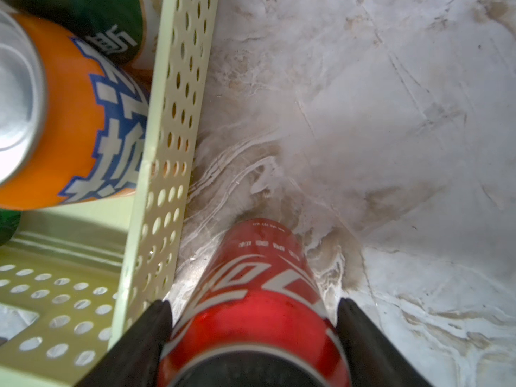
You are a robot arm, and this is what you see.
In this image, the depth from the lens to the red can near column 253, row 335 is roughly 0.07 m.
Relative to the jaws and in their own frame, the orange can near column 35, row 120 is 0.06 m left, 0.07 m up and 0.00 m forward.
